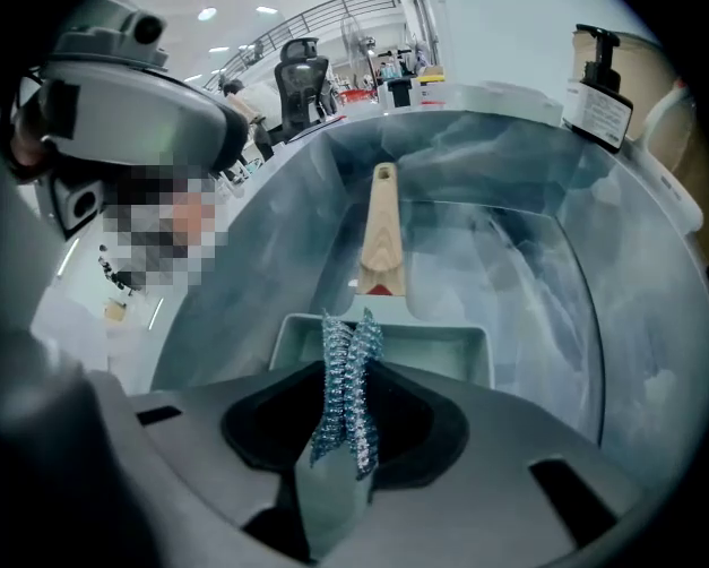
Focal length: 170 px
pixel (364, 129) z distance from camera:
16.2 centimetres
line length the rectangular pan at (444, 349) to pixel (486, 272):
10.0 centimetres
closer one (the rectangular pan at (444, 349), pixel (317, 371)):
pixel (317, 371)
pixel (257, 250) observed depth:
11.6 centimetres
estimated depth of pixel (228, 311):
9.7 centimetres
